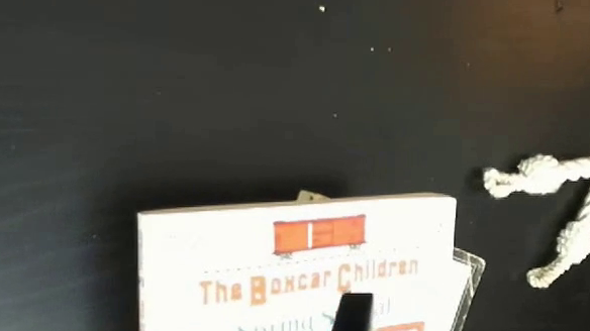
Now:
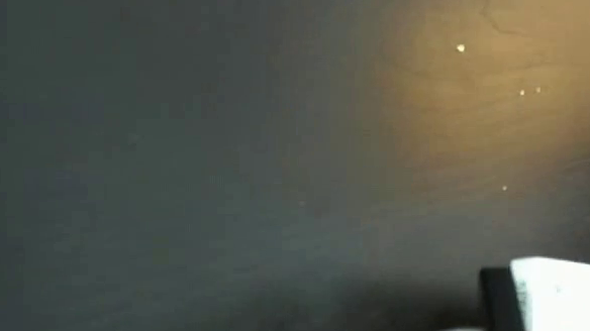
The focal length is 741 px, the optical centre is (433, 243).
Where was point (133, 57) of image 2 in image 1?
out of view
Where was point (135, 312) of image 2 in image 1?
[29, 134]
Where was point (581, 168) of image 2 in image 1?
[417, 113]
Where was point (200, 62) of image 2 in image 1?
out of view
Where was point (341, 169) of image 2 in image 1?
[199, 75]
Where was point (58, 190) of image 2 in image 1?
out of view
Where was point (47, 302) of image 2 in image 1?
out of view
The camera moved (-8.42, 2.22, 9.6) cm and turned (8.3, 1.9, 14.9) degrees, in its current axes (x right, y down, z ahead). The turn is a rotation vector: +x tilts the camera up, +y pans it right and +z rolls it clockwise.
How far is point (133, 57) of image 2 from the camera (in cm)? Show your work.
Match in image 1: out of view, so can't triangulate
Estimated depth ≈ 15.2 cm
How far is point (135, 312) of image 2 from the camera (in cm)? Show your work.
Match in image 1: (29, 134)
Lens distortion: small
With the camera's turn undone = (29, 134) rotated by (-8.3, -1.9, -14.9) degrees = (-4, 352)
Disparity in x = -4 − 135 = -139 px
Pixels from centre = -4 − 433 = -437 px
Depth = (focal length × move right − pixels from centre × move ahead) / disparity = (741 × (-8.42) − (-437) × 9.6) / (-139) = (-6239.22 − (-4195.2)) / (-139) = -2044.02 / (-139) = 14.7 cm
